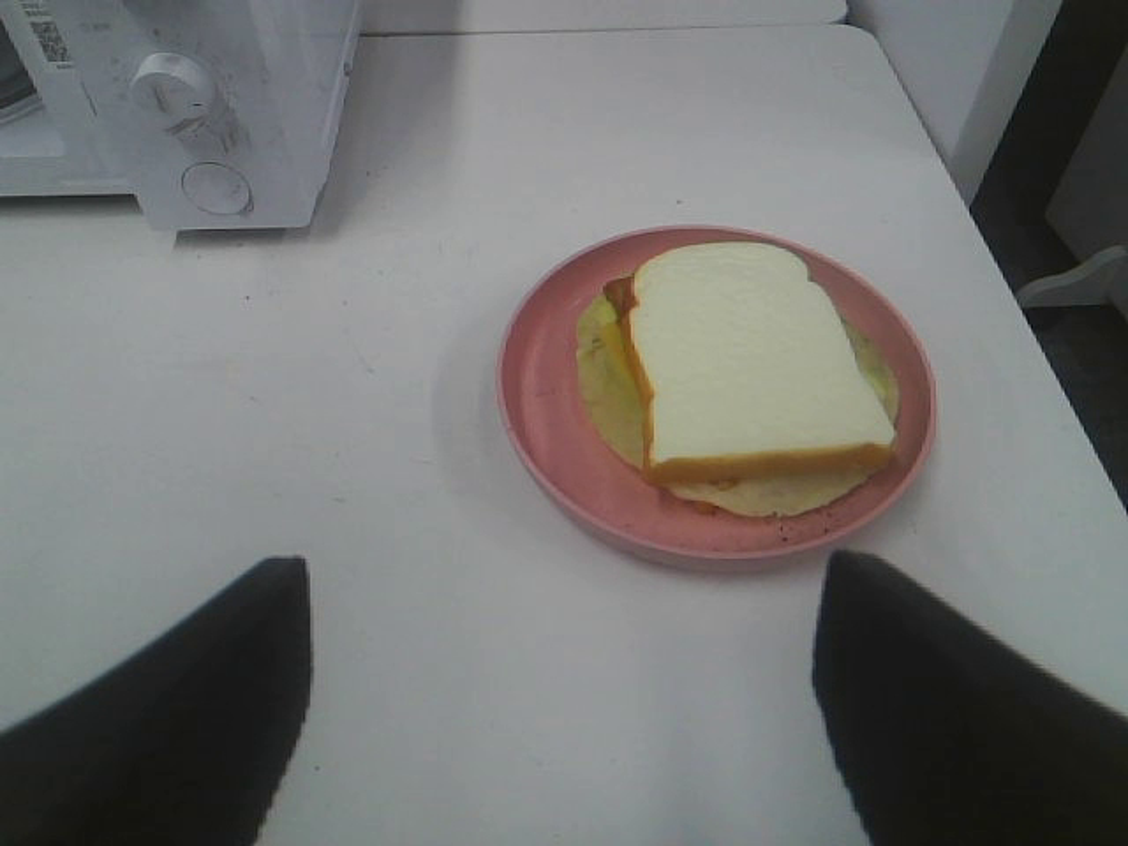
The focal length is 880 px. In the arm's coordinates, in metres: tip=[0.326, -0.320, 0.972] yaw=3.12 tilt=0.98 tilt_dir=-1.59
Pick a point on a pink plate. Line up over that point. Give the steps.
Pink plate: at (549, 432)
Going straight down, the gripper lands: below the image
Gap right in the image ≈ 0.000 m
Gap up in the image ≈ 0.190 m
Image right, in the arm's axes = (cos(yaw), sin(yaw)) = (cos(3.12), sin(3.12)) = (-1.000, 0.022)
Image up, in the arm's axes = (-sin(yaw), cos(yaw)) = (-0.022, -1.000)
Move = gap right * image right + gap up * image up = 0.000 * (-1.000, 0.022) + 0.190 * (-0.022, -1.000) = (-0.004, -0.190) m
Target = tip + move = (0.326, -0.320) + (-0.004, -0.190) = (0.322, -0.510) m
Length of the move = sqrt((-0.004)^2 + (-0.190)^2) = 0.190 m
Lined up already (within 0.02 m)? 0.190 >= 0.02, so no
